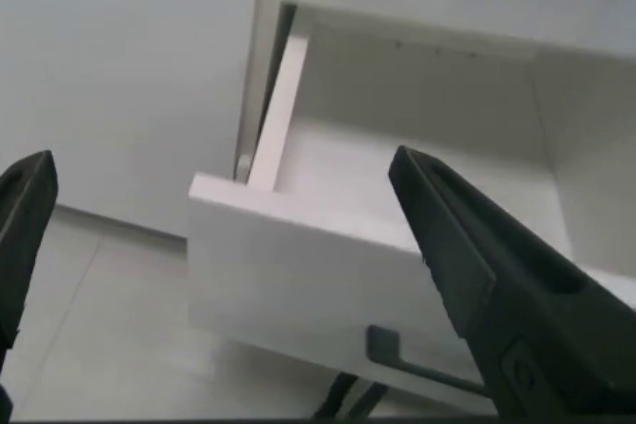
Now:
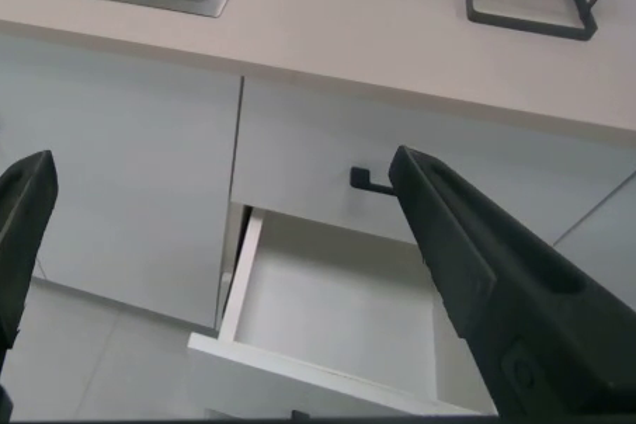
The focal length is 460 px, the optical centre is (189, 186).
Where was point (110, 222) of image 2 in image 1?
[77, 72]
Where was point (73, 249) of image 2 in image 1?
[35, 133]
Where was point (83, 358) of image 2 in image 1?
[55, 290]
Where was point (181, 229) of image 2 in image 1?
[181, 72]
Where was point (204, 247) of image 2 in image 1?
[214, 105]
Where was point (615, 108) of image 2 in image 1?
out of view
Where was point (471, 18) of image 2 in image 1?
out of view
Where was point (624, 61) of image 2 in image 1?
out of view
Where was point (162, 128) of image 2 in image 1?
out of view
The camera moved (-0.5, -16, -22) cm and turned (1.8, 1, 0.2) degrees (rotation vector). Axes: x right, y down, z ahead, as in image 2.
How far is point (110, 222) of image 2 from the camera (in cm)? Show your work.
In image 1: (77, 72)
Lens distortion: small
Without the rotation = (77, 72) rotated by (-1.8, -1, -0.2) degrees = (69, 87)
Disparity in y = 87 - 222 = -135 px
Pixels from centre = 87 - 186 = -99 px
Depth = (focal length * move down - pixels from centre * move ahead) / disparity = (460 * (-16) - (-99) * (-22)) / (-135) = (-7360 - 2178) / (-135) = -9538 / (-135) = 70.7 cm
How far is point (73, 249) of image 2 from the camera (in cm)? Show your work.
In image 1: (35, 133)
Lens distortion: small
Without the rotation = (35, 133) rotated by (-1.8, -1, -0.2) degrees = (26, 148)
Disparity in y = 148 - 249 = -101 px
Pixels from centre = 148 - 186 = -38 px
Depth = (focal length * move down - pixels from centre * move ahead) / disparity = (460 * (-16) - (-38) * (-22)) / (-101) = (-7360 - 836) / (-101) = -8196 / (-101) = 81.1 cm
